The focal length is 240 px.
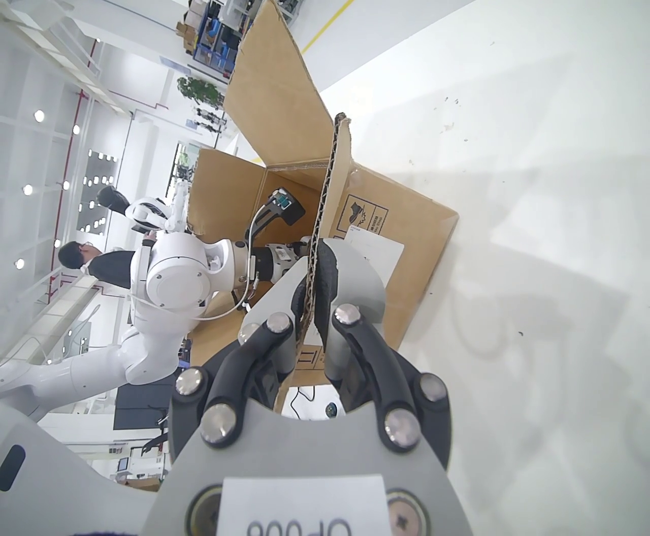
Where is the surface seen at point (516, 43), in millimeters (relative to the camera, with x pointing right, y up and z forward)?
(223, 239, 241)

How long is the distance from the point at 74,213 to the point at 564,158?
32.041ft

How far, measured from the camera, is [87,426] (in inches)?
188.76

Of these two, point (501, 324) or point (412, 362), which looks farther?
point (412, 362)

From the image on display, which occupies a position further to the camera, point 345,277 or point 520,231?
point 520,231

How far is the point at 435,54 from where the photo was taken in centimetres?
34.7

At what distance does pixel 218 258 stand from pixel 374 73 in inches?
18.90

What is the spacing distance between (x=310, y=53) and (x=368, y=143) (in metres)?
3.276

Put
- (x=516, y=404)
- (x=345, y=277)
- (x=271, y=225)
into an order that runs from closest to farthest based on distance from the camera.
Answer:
(x=345, y=277) < (x=516, y=404) < (x=271, y=225)

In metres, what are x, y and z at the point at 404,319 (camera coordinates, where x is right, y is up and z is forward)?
(0.105, -0.074, 0.289)

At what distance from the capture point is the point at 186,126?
23.187ft

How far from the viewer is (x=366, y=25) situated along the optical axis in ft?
5.858

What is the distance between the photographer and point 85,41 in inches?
210.73

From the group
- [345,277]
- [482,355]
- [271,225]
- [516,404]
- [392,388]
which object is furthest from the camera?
[271,225]

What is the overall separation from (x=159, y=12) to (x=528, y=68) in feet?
25.297

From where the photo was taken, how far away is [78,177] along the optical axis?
21.724 feet

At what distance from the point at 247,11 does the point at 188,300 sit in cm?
617.0

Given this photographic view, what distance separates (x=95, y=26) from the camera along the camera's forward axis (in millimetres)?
4387

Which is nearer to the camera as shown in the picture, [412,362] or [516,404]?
[516,404]

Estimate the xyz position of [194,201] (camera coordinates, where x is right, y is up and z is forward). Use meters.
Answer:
(-0.192, 0.089, 0.382)

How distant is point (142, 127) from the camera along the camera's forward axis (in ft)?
22.079

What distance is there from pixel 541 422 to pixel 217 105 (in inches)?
319.89

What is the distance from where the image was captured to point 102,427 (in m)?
4.911
